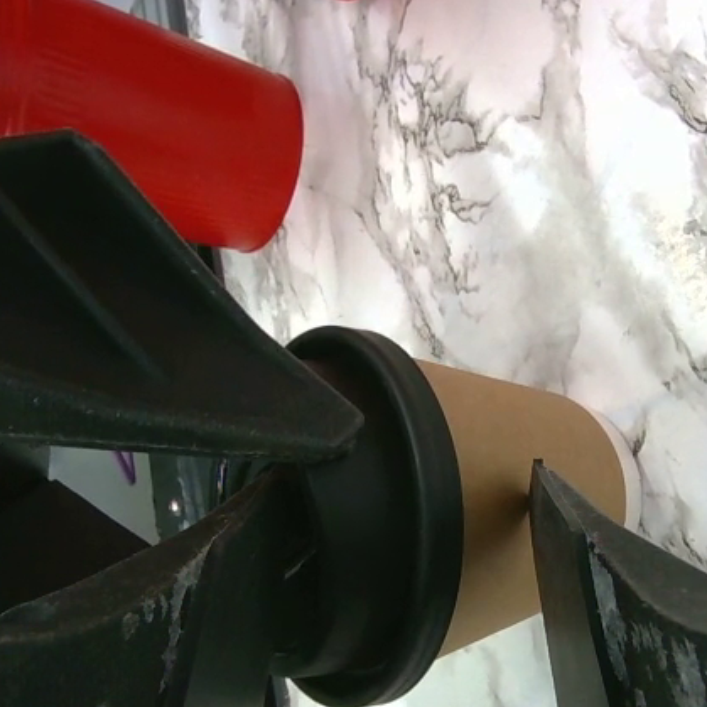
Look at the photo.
Operator: gripper to the takeout coffee located at column 485, row 498: go left or go right?
Robot: Right.
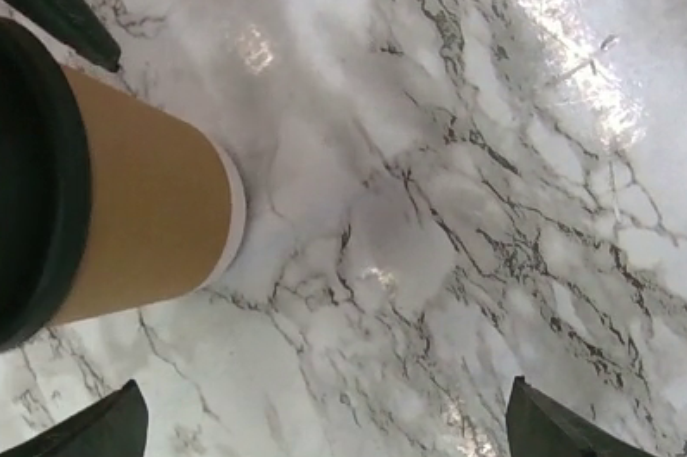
Operator: gripper to the coffee cup located at column 142, row 211: go left or go right?
Robot: Left.
